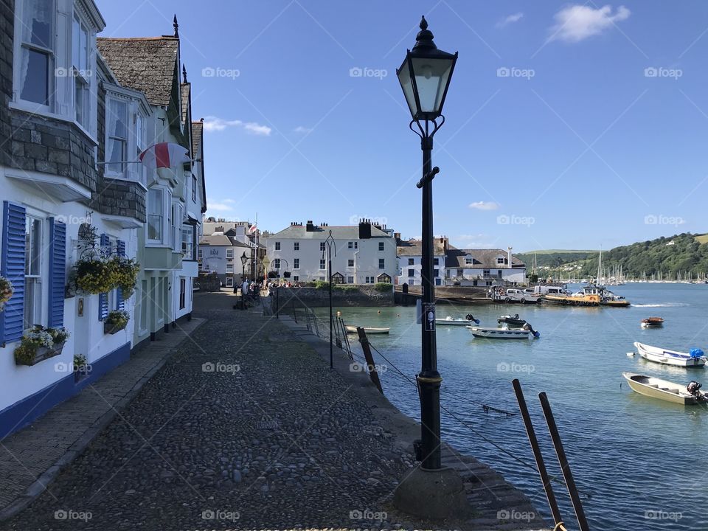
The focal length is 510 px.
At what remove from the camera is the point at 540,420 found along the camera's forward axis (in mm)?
16812

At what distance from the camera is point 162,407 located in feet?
32.8

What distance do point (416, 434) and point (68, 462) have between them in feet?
18.3

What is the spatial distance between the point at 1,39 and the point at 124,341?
9792 mm

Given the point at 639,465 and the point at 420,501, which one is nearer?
the point at 420,501

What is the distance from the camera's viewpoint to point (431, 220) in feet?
19.2

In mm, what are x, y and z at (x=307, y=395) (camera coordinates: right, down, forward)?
(-1060, 2993, 11703)

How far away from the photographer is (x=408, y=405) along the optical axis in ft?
56.5

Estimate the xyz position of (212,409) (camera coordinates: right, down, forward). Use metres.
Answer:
(-2.77, 2.82, 9.95)

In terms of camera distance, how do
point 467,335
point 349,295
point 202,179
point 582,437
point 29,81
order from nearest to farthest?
point 29,81, point 582,437, point 202,179, point 467,335, point 349,295

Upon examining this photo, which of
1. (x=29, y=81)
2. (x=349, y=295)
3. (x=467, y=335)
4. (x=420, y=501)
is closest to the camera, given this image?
(x=420, y=501)

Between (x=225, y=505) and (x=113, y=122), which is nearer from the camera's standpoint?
(x=225, y=505)

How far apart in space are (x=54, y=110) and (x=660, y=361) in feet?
111

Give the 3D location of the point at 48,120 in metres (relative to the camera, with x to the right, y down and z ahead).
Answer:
(-4.52, -2.14, 7.53)

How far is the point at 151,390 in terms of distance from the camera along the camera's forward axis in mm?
11484

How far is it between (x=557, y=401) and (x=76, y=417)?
17.7 metres

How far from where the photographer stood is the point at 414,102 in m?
5.59

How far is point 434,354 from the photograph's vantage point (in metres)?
5.60

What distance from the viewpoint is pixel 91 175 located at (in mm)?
9008

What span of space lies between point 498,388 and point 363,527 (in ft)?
58.6

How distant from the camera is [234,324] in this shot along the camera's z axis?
27.5 meters

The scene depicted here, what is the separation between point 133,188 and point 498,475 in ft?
34.6
